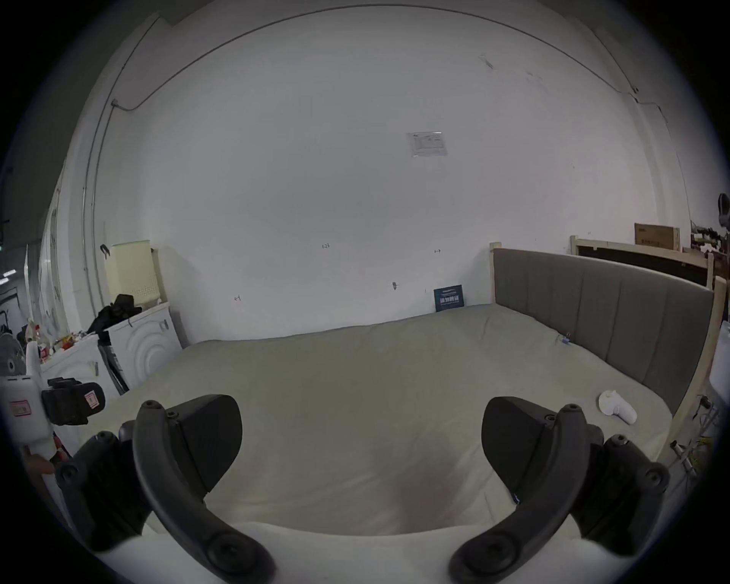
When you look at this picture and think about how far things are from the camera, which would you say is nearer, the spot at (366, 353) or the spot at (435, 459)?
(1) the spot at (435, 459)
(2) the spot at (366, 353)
(1)
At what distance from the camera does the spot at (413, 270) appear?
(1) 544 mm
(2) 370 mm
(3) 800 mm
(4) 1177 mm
(4)
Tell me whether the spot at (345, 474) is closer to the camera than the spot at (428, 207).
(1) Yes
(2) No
(1)
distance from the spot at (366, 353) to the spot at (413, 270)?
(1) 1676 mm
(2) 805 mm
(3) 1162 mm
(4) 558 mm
(4)
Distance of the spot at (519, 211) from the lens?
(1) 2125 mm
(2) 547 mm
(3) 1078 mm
(3)
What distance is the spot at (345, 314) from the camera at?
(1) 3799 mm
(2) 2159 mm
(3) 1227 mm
(3)
